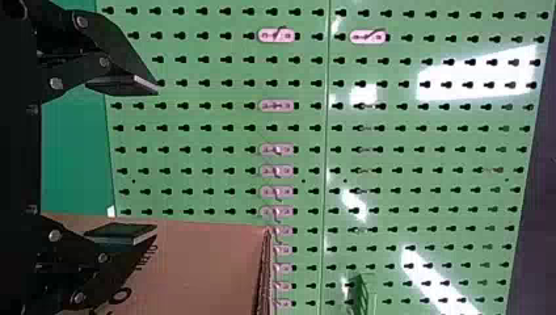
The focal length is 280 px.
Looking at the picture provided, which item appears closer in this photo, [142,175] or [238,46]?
[238,46]

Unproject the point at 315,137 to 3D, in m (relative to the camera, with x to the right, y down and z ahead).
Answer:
(0.078, -0.046, 0.583)

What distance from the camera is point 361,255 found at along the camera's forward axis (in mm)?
641

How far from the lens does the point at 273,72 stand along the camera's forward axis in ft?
1.825

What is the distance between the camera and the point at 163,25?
0.536 m

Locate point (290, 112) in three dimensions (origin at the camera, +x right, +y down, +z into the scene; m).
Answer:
(0.027, -0.095, 0.571)

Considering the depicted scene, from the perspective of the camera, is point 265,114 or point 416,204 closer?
point 265,114

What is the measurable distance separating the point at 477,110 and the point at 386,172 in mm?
225

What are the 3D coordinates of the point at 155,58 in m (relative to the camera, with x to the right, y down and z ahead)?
(-0.238, -0.198, 0.551)

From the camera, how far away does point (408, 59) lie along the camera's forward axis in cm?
56.3

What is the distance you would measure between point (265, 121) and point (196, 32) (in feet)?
0.706

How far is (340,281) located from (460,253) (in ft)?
0.931

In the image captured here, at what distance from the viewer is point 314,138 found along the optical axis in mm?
584

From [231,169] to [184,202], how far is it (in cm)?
12.2

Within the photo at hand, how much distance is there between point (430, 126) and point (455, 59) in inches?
5.45

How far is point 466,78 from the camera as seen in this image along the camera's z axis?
56.9 cm

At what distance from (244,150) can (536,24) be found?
62.6 centimetres

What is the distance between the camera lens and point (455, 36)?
1.818ft

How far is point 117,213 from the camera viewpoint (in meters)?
0.601

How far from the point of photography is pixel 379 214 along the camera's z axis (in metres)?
0.623
